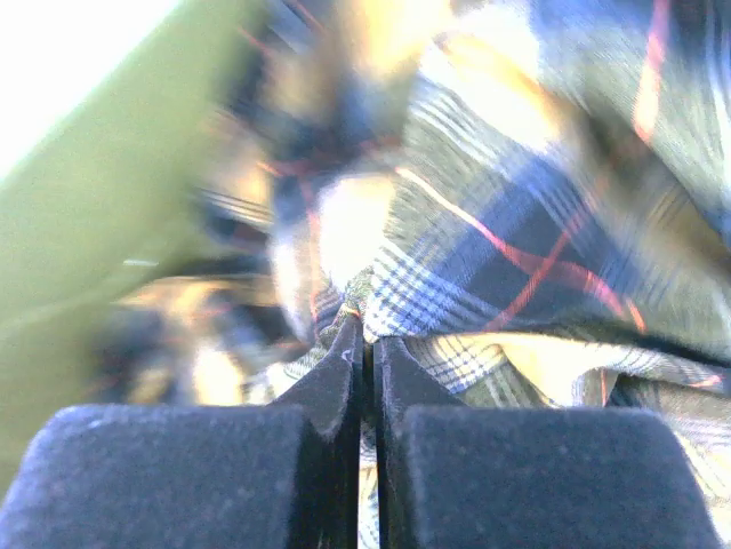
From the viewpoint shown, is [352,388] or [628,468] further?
[352,388]

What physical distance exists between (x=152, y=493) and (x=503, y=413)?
2.6 cm

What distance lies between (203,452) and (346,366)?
69 millimetres

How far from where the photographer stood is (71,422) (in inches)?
1.35

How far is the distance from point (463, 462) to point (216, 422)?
0.019m

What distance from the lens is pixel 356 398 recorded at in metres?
0.083

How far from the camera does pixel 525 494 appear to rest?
0.030m

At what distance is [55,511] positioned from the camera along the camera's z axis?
0.030 metres

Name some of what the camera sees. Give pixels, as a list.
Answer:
- shirt (514, 229)

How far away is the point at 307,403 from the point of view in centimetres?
8.1

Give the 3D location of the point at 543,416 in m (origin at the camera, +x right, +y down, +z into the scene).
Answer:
(0.013, 0.010, 0.034)

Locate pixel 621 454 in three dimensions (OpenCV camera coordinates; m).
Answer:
(0.018, 0.013, 0.032)

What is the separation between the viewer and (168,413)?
3.4cm

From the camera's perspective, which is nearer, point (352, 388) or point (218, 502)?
point (218, 502)

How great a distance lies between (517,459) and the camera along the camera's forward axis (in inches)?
1.26

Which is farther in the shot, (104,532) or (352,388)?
(352,388)

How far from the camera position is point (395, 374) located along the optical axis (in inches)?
3.77
